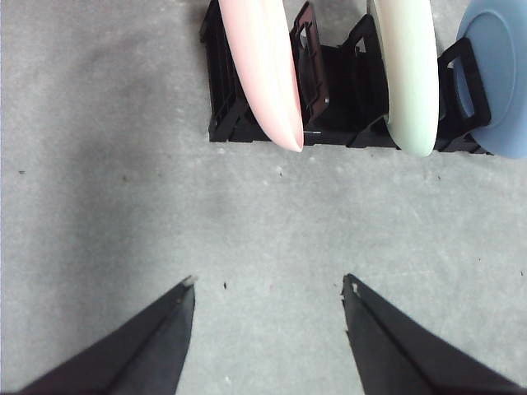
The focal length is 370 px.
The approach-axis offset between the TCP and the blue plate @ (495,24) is 0.314 meters.
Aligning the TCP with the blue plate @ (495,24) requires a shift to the right.
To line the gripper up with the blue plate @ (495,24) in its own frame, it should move 0.228 meters to the right and 0.104 meters up.
